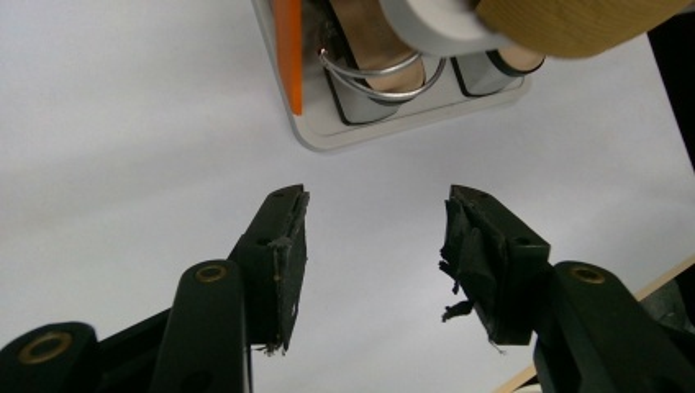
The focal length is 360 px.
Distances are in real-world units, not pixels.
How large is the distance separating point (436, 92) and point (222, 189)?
196mm

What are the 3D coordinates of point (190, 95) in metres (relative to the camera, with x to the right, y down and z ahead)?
(-0.111, -0.071, 0.250)

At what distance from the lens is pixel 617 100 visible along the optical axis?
40.3 cm

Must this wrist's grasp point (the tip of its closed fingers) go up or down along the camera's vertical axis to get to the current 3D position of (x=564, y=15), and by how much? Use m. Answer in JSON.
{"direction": "up", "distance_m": 0.060}

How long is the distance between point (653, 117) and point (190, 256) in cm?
52.3

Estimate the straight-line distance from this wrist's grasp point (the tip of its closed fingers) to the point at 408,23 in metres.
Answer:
0.07

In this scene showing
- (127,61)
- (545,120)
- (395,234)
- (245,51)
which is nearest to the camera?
(127,61)

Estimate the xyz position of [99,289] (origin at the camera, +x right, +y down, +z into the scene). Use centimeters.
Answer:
(-15.7, 5.8, 22.2)

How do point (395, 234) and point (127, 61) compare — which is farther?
point (395, 234)

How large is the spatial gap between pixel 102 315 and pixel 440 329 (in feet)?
0.81

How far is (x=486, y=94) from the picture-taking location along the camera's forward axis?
1.072 feet

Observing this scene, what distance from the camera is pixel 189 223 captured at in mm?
243

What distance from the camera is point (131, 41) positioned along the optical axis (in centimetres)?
24.1

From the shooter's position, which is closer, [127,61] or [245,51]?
[127,61]

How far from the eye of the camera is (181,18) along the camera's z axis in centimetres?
25.3

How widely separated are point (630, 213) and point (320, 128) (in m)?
0.36

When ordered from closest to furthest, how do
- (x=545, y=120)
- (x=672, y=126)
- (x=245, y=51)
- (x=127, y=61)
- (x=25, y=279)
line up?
(x=25, y=279)
(x=127, y=61)
(x=245, y=51)
(x=545, y=120)
(x=672, y=126)

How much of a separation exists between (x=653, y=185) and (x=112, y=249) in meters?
0.54

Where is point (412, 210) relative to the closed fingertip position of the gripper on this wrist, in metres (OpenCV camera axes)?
(0.045, 0.004, 0.188)

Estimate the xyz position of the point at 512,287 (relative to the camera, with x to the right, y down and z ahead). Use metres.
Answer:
(0.035, 0.019, 0.075)

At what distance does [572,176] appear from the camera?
36.8cm

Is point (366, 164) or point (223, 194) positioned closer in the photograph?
point (223, 194)

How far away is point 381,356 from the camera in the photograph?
28.0 cm

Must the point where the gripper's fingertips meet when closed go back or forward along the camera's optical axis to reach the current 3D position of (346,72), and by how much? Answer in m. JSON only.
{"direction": "forward", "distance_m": 0.100}

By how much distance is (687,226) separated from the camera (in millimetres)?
424

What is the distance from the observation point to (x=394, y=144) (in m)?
0.30

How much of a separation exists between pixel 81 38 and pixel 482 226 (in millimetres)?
277
